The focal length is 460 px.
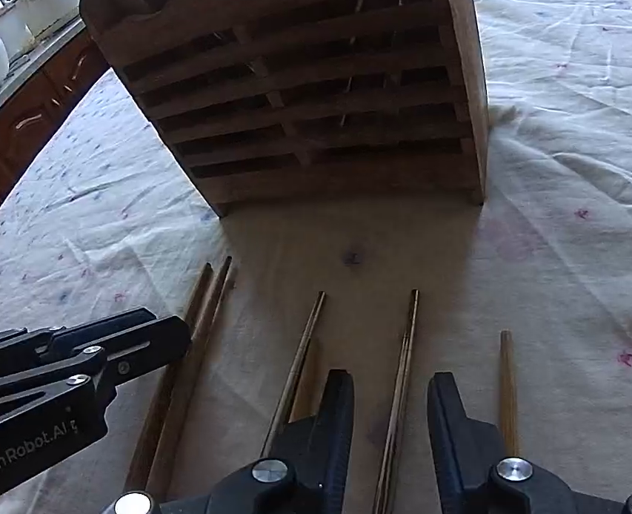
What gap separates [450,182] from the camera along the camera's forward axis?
0.181 m

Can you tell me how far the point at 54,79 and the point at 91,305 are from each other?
1247mm

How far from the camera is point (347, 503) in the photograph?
0.128m

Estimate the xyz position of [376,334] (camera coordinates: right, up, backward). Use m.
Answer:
(0.021, -0.028, -0.162)

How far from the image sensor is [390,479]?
127 millimetres

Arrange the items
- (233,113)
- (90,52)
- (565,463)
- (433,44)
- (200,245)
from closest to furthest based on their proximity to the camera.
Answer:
1. (565,463)
2. (433,44)
3. (233,113)
4. (200,245)
5. (90,52)

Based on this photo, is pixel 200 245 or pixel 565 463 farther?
pixel 200 245

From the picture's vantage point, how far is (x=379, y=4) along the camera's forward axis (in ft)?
0.421

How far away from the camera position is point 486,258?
16.3 centimetres

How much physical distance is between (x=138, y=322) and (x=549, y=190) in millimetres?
188

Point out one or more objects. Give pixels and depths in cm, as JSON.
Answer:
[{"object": "steel chopstick", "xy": [387, 448], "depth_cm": 13.1}]

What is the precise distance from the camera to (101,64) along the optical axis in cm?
130.4

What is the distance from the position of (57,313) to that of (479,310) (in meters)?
0.245

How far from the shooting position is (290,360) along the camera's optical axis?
0.557 ft

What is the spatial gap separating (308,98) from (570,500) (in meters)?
0.156

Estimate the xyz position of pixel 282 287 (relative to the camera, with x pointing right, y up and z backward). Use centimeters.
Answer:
(-1.4, -1.3, -19.4)

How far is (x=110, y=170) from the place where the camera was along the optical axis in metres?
0.352

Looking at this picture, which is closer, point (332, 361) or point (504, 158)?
point (332, 361)
